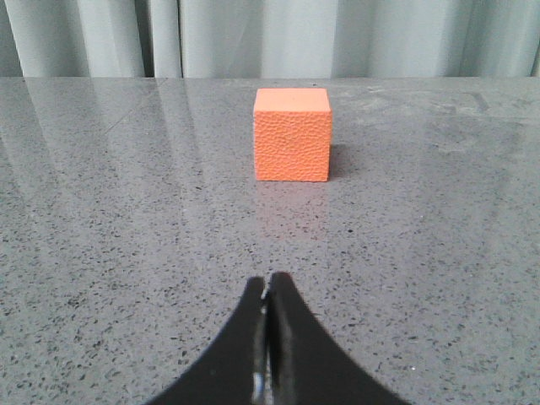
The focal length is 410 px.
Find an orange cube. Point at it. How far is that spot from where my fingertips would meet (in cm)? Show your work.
Where the fingertips would meet: at (277, 306), depth ≈ 11.7 cm
Orange cube: at (293, 134), depth ≈ 31.9 cm
Ahead = object depth − fingertip depth = 31.9 − 11.7 = 20.2 cm
Right of the fingertips ≈ 1.7 cm
Down from the fingertips ≈ -7.7 cm
Straight-line distance = √(ahead² + right² + down²) = √(20.2² + 1.7² + (-7.7)²) = 21.7 cm
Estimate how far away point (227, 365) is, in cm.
7.1
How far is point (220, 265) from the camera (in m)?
0.244
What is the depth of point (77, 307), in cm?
21.6
